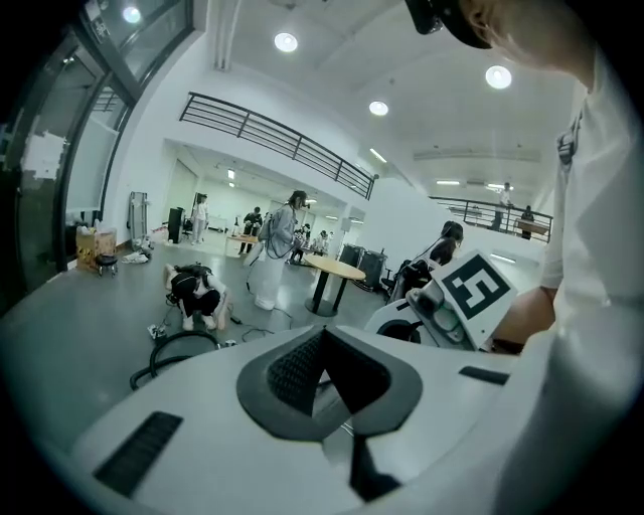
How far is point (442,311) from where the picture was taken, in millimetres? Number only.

141

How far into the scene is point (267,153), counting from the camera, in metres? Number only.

3.249

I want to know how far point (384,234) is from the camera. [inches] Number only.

179.6

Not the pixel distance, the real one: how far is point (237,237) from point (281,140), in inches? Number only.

110.0

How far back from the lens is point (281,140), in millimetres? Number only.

3316

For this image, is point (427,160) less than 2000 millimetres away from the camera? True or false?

False.

